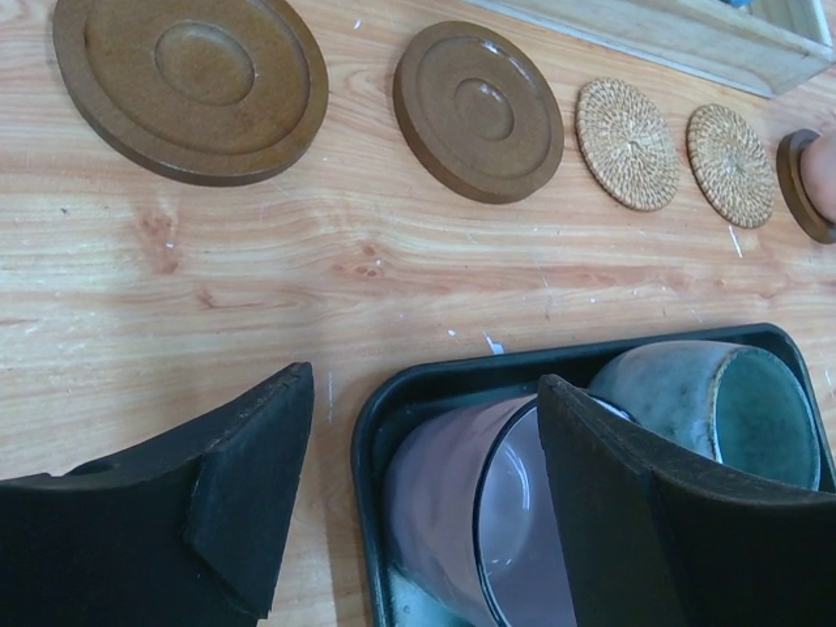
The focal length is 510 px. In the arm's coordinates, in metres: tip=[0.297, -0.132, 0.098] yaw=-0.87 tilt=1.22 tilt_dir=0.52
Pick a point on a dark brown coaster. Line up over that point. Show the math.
Dark brown coaster: pixel (207, 92)
Where the gripper would land: (336, 411)
Error right in the image ≈ -0.074 m
Error up in the image ≈ 0.131 m
Image right, in the arm's axes = (cos(yaw), sin(yaw)) = (cos(-0.87), sin(-0.87)) = (0.645, -0.764)
Image up, in the arm's axes = (-sin(yaw), cos(yaw)) = (0.764, 0.645)
Move = error right · image right + error up · image up = -0.074 · (0.645, -0.764) + 0.131 · (0.764, 0.645) = (0.052, 0.141) m
New position = tip + move = (0.297, -0.132) + (0.052, 0.141) = (0.349, 0.009) m
Distance to move = √(0.052² + 0.141²) = 0.150 m
Already lined up (within 0.02 m)? 0.150 ≥ 0.02, so no
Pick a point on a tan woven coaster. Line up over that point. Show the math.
Tan woven coaster: pixel (628, 150)
Where the gripper would land: (336, 411)
Error right in the image ≈ 0.188 m
Error up in the image ≈ 0.189 m
Image right, in the arm's axes = (cos(yaw), sin(yaw)) = (cos(-0.87), sin(-0.87)) = (0.645, -0.764)
Image up, in the arm's axes = (-sin(yaw), cos(yaw)) = (0.764, 0.645)
Move = error right · image right + error up · image up = 0.188 · (0.645, -0.764) + 0.189 · (0.764, 0.645) = (0.266, -0.022) m
New position = tip + move = (0.297, -0.132) + (0.266, -0.022) = (0.563, -0.154) m
Distance to move = √(0.266² + (-0.022)²) = 0.267 m
Already lined up (within 0.02 m)? 0.267 ≥ 0.02, so no
